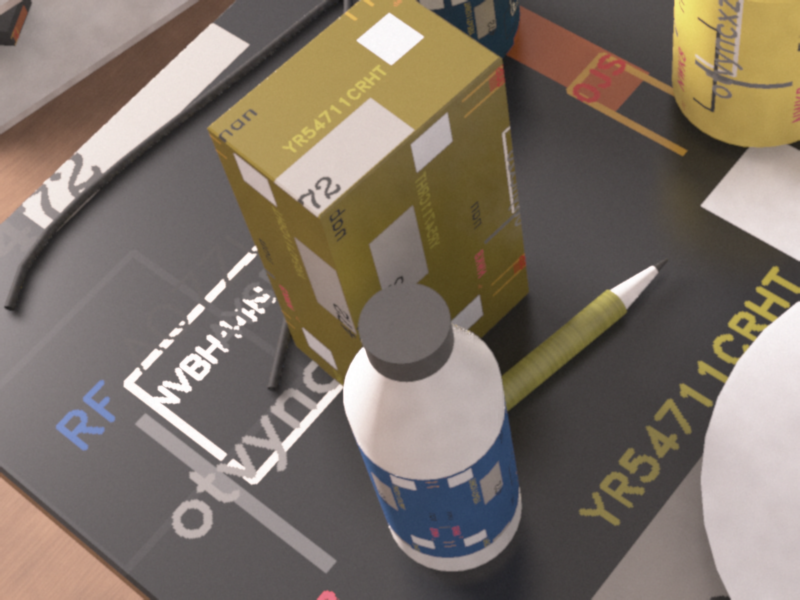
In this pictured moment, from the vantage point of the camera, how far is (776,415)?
0.589 m

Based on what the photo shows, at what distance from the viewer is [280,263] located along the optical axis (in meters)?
0.568

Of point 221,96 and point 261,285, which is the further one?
point 221,96

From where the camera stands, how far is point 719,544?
55.9 cm

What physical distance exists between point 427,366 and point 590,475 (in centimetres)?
15.8

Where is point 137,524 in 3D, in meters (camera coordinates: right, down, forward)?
(-0.112, 0.095, 0.617)

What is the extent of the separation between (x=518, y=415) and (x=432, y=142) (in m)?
0.155

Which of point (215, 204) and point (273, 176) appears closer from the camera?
point (273, 176)

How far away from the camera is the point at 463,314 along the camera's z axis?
24.09 inches

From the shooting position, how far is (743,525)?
1.854 ft

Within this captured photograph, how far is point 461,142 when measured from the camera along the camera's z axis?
0.525 metres

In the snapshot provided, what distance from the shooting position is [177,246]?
688 millimetres

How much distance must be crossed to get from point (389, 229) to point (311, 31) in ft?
0.825

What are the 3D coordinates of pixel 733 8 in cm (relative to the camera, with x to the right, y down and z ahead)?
(13.6, -11.9, 59.2)

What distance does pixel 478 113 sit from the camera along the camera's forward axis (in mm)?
522

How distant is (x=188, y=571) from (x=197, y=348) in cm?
10.6

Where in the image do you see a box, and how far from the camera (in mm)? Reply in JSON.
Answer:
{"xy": [379, 176], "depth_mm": 498}

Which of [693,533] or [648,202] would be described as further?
[648,202]
